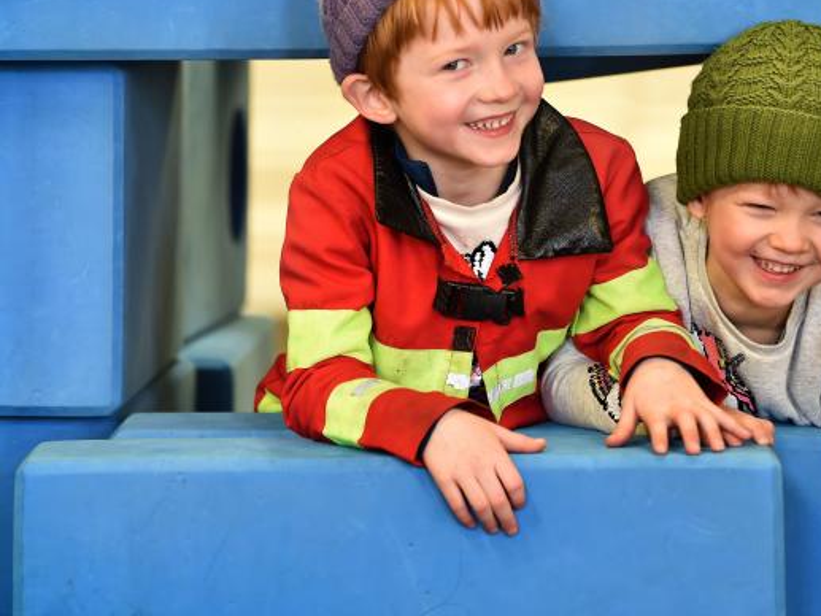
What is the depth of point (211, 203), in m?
4.78
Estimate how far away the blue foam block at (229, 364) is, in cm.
472.6
